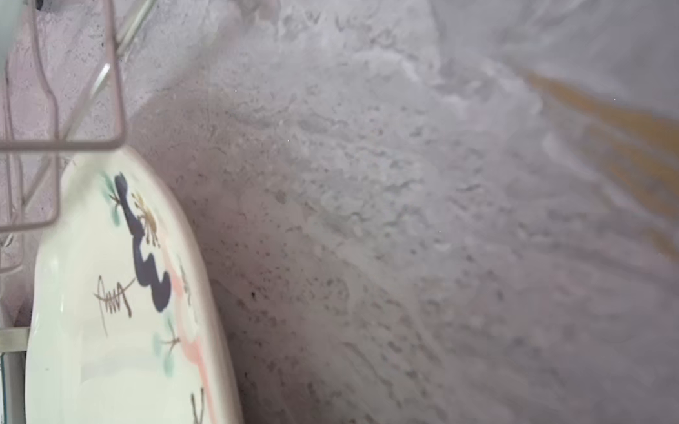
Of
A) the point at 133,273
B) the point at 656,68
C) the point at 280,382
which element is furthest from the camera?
the point at 133,273

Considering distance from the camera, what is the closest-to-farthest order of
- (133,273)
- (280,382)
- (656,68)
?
(656,68) < (280,382) < (133,273)

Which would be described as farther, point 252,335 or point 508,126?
point 252,335

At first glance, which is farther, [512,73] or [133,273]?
[133,273]

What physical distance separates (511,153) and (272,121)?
0.062 meters

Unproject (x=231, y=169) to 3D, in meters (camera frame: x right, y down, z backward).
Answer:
(-0.034, -0.012, -0.131)

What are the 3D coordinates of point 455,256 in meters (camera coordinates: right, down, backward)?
(0.021, 0.008, -0.088)

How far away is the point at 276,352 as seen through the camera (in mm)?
114

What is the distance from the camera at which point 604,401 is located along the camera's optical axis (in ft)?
0.240

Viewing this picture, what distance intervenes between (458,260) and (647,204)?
2.7cm

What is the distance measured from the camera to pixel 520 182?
8.2 cm

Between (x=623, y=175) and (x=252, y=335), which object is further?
(x=252, y=335)

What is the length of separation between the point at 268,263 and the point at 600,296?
72 millimetres

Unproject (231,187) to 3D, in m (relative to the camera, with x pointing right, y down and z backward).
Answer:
(-0.034, -0.007, -0.131)

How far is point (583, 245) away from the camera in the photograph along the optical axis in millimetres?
76

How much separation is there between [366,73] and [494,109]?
0.030 metres

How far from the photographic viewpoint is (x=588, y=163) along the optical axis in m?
0.077

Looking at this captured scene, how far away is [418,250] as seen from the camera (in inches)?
3.64

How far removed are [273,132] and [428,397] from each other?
72 millimetres

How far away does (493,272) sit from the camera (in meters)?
0.084

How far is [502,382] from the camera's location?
8.1cm

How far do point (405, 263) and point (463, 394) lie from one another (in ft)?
0.082

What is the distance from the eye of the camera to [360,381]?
0.098m
